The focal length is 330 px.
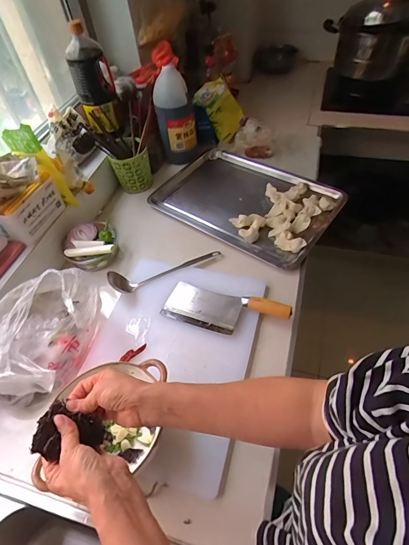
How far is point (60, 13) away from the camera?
1.06 m

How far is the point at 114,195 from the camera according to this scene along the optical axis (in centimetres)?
102.4

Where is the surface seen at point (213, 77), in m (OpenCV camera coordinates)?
(0.031, -0.677, 1.158)

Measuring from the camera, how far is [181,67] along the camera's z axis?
1.28 m

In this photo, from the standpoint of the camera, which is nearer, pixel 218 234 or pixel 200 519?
pixel 200 519

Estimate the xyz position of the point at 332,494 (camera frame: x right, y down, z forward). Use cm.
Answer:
(9.8, 16.9, 25.3)

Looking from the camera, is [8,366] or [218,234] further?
[218,234]

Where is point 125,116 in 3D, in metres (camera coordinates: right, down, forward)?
(-0.257, -0.507, 1.083)

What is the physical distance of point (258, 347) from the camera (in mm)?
673

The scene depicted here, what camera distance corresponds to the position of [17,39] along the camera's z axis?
1.05 m

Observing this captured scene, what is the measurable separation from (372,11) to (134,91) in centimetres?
84.3

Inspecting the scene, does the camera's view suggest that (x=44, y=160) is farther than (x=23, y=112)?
No

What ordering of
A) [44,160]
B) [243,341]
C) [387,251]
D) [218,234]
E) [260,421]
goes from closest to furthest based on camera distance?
[260,421]
[243,341]
[44,160]
[218,234]
[387,251]

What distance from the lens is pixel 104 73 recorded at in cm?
97.2

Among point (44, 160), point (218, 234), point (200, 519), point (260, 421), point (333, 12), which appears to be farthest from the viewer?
point (333, 12)

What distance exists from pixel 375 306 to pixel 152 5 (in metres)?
1.78

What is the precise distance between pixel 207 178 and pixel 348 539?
0.97 m

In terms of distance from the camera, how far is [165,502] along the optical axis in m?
0.53

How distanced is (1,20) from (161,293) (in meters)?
0.98

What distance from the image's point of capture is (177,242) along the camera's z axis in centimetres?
92.1

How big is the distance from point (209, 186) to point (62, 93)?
2.377 feet

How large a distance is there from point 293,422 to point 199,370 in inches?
11.91

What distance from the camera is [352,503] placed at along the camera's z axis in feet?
0.79
